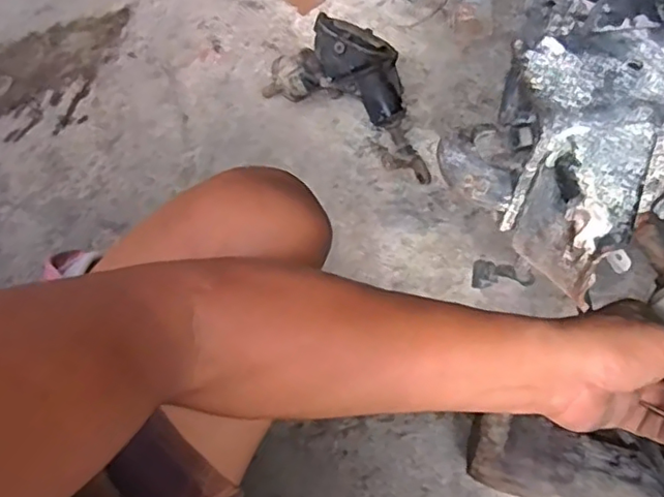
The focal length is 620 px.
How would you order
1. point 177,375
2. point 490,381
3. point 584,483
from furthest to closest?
point 584,483
point 490,381
point 177,375

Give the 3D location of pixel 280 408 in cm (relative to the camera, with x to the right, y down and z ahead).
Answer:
(-2.7, 8.8, 34.8)

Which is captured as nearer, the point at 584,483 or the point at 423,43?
the point at 584,483

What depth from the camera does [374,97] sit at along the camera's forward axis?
31.45 inches

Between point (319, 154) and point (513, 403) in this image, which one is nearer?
point (513, 403)

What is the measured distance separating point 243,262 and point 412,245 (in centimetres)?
48.8

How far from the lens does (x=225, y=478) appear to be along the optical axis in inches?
17.50

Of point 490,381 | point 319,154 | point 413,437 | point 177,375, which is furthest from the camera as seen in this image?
point 319,154

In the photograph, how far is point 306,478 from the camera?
2.328 feet

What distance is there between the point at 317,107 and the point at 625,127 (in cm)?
62.6

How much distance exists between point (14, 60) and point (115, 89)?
0.17 metres

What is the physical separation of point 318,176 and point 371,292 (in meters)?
0.51

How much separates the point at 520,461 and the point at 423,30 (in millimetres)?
655

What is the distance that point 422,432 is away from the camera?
0.73m

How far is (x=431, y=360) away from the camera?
0.35 metres

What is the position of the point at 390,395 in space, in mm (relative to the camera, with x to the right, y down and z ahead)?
(34, 83, 357)

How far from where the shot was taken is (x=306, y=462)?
2.355 ft

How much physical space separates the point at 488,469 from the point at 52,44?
2.919 ft

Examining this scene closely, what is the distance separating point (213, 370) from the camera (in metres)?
0.32

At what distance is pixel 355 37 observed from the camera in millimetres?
758

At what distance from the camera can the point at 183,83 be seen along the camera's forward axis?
924 millimetres

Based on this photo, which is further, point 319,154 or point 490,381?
point 319,154

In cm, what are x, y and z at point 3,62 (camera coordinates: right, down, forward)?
(-51.0, -29.2, 97.5)
